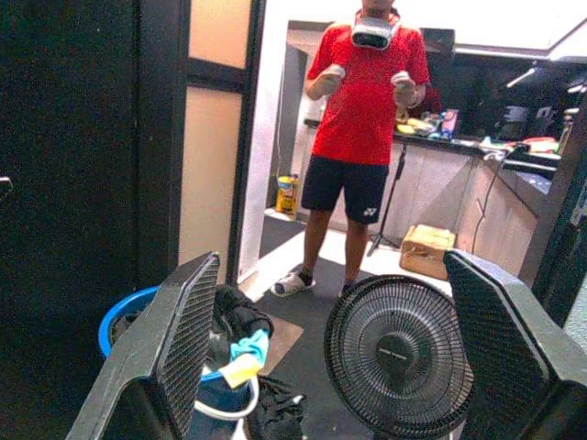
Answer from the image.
Is point column 169, row 419 more than 6 inches from where the picture was taken? Reply YES or NO.
=> NO.
Can you measure point column 141, row 97 to point column 264, row 47? (Unit: inches) Roughly is fine. Digits only.
=> 35
Tell me the distance from the camera to point column 141, row 97. (Unit: inches) Roughly is fine. Digits only.
=> 28
